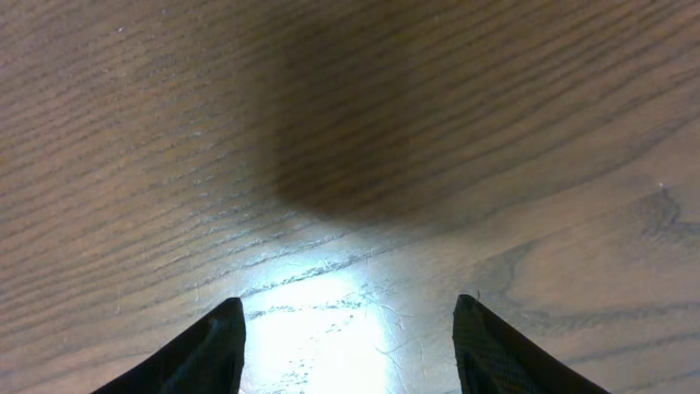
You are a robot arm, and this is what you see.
Question: How far away does the point at 202,355 sit from the point where this was shot?
Answer: ~6.8 centimetres

Question: distance from camera to the point at 223,277?
Answer: ~14.4 centimetres

Question: What is the depth value of the point at 177,173?
Answer: ~13.9 centimetres

Question: i need the depth for the point at 563,205
Answer: ~14.0 centimetres

